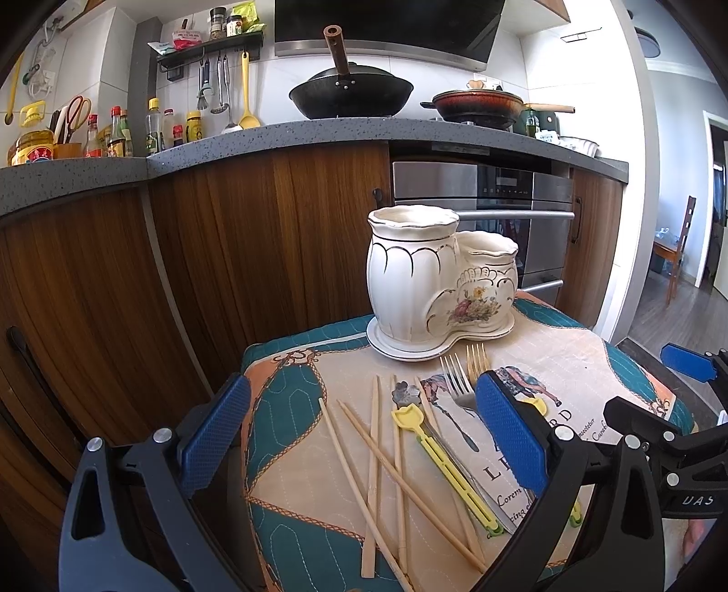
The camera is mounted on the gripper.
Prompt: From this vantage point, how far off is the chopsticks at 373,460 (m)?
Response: 0.190 m.

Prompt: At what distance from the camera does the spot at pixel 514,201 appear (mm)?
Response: 586 mm.

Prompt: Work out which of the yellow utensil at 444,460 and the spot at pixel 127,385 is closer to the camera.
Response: The yellow utensil at 444,460.

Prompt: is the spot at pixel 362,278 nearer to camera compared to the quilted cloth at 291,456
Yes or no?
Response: No.

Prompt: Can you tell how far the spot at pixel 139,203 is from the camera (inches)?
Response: 14.4 in.

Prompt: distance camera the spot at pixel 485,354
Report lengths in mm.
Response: 288 mm.

